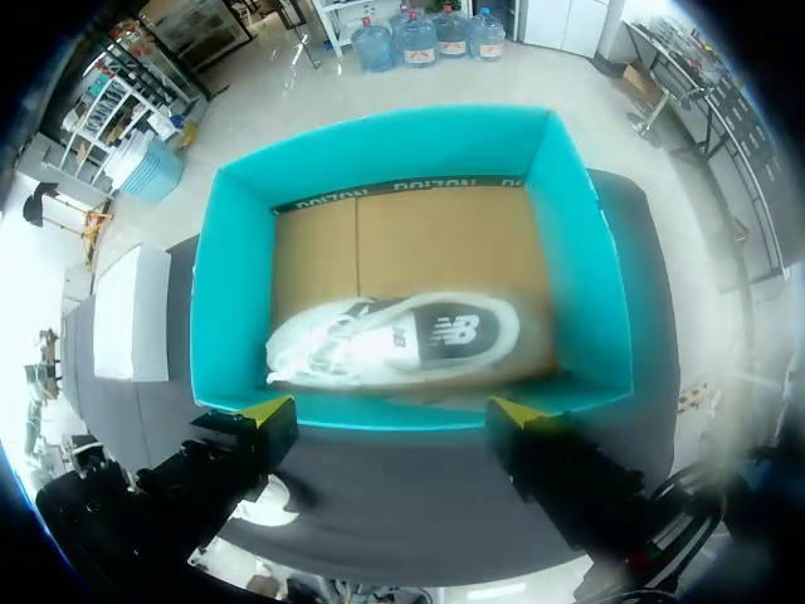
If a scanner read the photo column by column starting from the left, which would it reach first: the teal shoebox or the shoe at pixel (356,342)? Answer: The shoe
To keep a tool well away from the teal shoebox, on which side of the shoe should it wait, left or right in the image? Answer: Left
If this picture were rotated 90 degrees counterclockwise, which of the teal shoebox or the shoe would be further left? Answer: The teal shoebox
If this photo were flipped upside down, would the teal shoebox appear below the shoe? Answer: Yes
